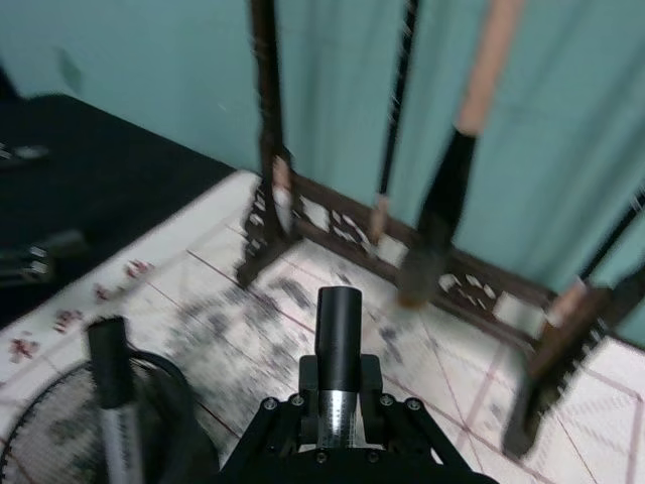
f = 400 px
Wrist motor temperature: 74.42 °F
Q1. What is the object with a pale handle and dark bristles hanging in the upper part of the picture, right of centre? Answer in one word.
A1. Brush

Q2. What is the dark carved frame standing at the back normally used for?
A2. Hanging brushes

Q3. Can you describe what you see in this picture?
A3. A black-capped, silver-bodied object is at my gripper, in front of a dark carved rack with hanging brushes on a white, red-lined surface stained with dark smudges, with a round mesh item at the lower left and a teal backdrop behind.

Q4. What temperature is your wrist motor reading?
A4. My wrist motor is reading 74.42 °F.

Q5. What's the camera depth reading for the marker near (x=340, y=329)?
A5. roughly 163 mm

